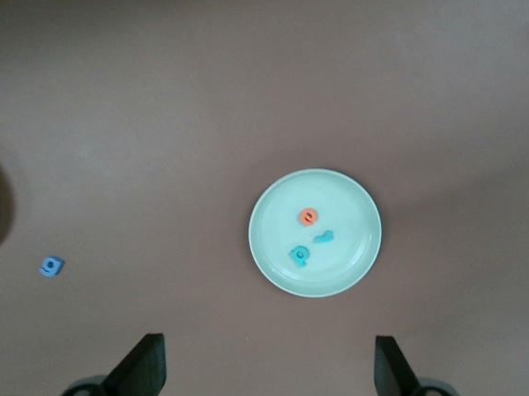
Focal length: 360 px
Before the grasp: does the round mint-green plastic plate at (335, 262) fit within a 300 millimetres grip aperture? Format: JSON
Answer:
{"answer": true}
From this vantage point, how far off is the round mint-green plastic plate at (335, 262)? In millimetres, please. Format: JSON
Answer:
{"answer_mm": 568}
